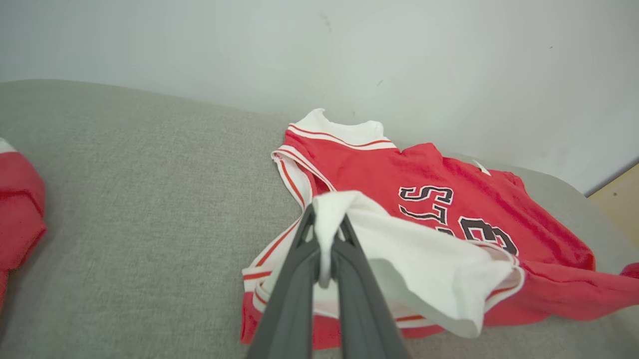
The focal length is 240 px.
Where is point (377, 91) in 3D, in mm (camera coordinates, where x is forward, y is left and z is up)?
(599, -139, 242)

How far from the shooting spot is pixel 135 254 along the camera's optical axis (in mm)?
159

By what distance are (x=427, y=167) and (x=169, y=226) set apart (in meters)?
0.289

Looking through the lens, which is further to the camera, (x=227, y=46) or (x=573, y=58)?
(x=573, y=58)

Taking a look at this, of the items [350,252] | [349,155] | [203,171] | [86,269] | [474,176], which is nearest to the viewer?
[350,252]

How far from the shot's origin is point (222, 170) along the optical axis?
232 mm

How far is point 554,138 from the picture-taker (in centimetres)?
80.2

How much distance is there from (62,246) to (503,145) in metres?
1.025

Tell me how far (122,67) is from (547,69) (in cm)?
100.0

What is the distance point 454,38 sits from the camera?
20.76 inches

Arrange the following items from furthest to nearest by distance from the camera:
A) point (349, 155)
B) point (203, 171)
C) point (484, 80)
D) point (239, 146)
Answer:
point (484, 80), point (349, 155), point (239, 146), point (203, 171)

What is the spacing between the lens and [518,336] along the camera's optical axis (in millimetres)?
208

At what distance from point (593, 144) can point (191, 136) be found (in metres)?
1.289

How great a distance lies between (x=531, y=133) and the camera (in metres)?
0.769

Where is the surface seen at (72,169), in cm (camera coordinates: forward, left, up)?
(18.9, 20.1, 1.7)

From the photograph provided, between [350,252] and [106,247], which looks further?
[106,247]

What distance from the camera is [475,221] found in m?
0.282

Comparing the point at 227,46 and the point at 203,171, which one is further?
the point at 227,46

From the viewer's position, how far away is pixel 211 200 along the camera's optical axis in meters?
0.205

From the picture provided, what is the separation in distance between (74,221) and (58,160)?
0.072 meters

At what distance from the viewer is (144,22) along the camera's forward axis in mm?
430

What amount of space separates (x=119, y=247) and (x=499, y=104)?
0.865 meters

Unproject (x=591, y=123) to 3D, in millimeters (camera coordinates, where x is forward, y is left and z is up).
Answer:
(768, -900, 223)
